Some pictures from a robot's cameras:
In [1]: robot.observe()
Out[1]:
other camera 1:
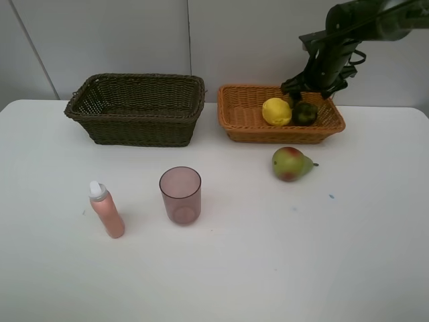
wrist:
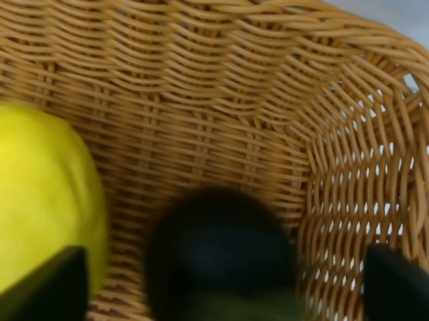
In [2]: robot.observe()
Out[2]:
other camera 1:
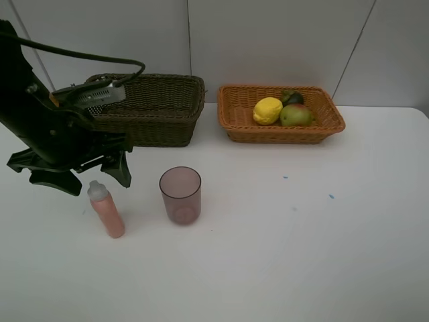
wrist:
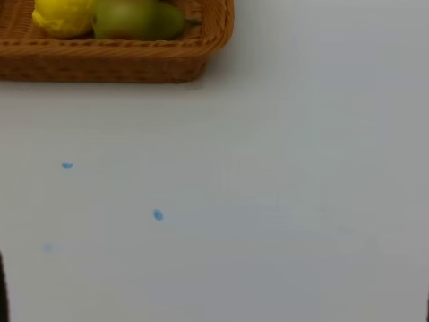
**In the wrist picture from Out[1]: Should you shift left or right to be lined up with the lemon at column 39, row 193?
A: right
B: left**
B: left

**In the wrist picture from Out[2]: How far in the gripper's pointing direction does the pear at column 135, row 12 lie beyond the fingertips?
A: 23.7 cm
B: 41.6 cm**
B: 41.6 cm

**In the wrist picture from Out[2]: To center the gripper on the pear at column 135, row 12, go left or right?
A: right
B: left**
B: left

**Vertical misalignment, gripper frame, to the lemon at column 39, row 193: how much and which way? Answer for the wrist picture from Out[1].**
1.8 cm up

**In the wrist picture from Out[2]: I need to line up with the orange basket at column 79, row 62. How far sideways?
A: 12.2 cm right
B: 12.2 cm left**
B: 12.2 cm left

